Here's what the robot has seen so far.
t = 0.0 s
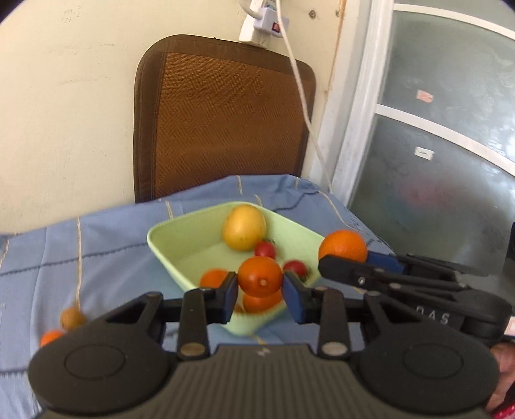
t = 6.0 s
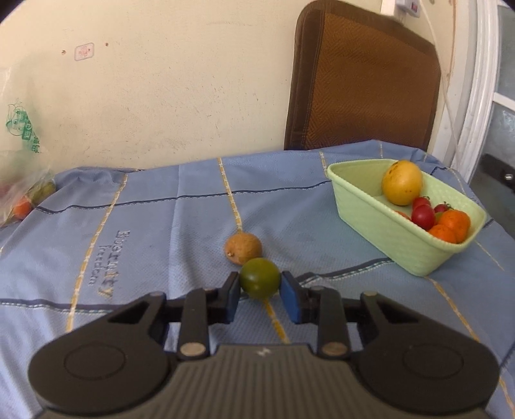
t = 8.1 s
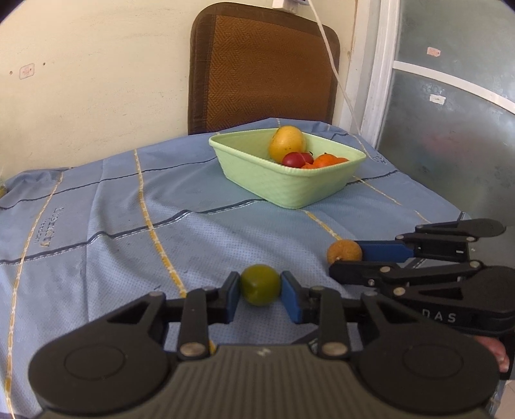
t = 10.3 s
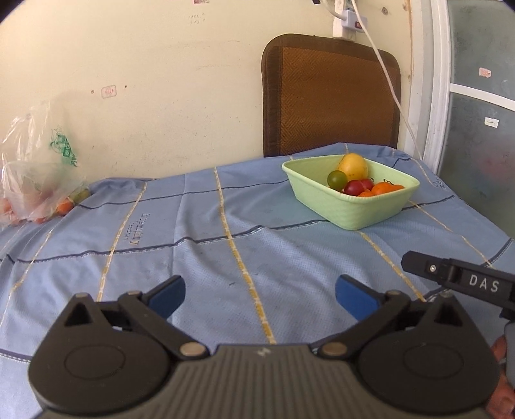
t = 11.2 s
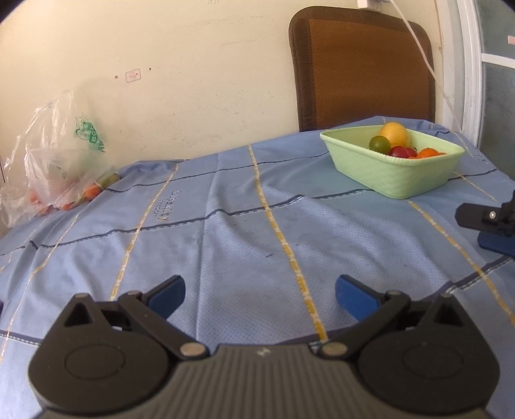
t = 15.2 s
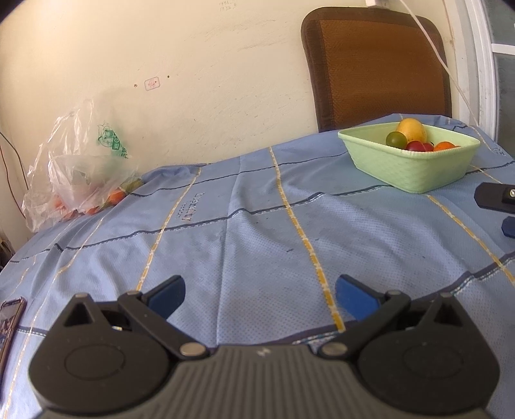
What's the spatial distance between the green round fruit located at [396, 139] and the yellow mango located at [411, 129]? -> 8.8 cm
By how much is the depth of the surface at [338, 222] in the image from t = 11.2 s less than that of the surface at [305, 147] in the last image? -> 22.4 cm
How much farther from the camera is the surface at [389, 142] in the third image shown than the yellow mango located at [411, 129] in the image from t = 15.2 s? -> 24.6 cm
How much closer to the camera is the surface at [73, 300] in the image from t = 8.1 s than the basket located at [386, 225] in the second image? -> 6.3 cm
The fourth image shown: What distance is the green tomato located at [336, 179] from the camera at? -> 30.4 cm
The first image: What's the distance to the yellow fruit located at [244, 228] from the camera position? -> 29.3 cm
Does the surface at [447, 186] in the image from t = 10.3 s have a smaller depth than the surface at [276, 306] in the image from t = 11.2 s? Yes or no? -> No
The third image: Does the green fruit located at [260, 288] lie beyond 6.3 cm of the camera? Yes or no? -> Yes
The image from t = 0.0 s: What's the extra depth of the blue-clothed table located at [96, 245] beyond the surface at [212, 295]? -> 17.6 cm
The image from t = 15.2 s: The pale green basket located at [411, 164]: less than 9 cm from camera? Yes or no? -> No
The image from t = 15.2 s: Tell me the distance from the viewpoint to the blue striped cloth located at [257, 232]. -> 22.5 cm
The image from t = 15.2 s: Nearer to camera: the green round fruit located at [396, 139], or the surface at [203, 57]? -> The green round fruit located at [396, 139]
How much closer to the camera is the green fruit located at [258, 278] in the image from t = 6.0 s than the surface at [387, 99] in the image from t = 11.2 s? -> 29.3 cm
